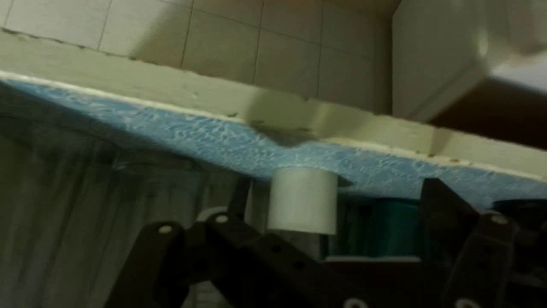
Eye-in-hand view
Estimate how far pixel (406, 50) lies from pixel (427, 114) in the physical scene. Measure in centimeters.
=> 14.5 cm
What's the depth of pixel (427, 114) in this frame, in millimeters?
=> 387 mm
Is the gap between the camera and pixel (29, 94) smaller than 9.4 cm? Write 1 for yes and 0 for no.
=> 0
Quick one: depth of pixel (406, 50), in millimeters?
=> 481 mm
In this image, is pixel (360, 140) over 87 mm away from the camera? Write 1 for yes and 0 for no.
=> 1
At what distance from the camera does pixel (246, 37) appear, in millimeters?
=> 506 mm
